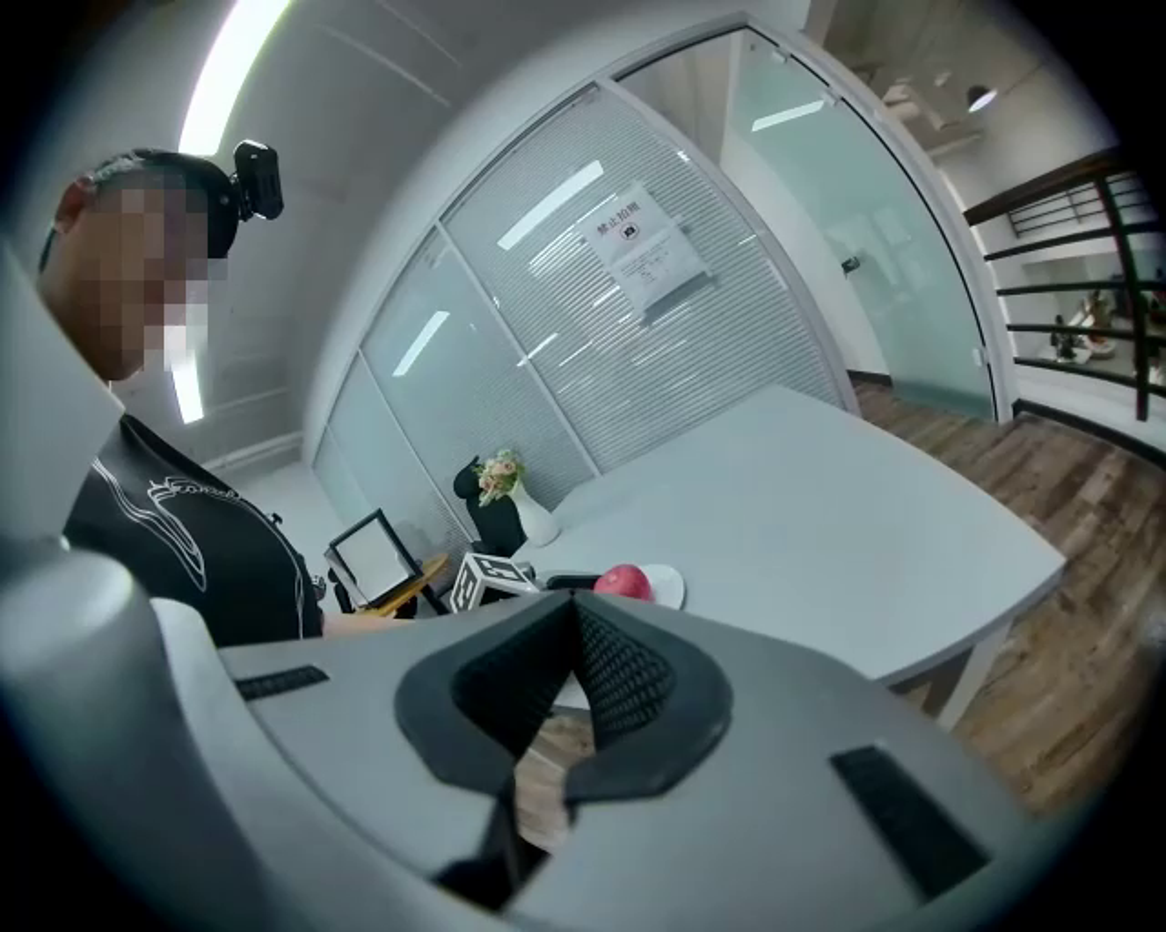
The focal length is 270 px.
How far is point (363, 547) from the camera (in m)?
1.34
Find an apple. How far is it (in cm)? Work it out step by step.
Location: (622, 581)
Endpoints: (601, 576), (650, 584)
Span in pixels = sqrt((650 - 601)^2 + (584 - 576)^2) = 50 px
Real span ≈ 6.4 cm
Depth = focal length * real span / span in pixels = 270 * 6.4 / 50 = 34.6 cm
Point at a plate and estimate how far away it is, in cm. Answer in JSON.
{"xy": [665, 581], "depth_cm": 37.0}
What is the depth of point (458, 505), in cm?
180.6
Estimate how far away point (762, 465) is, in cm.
49.8
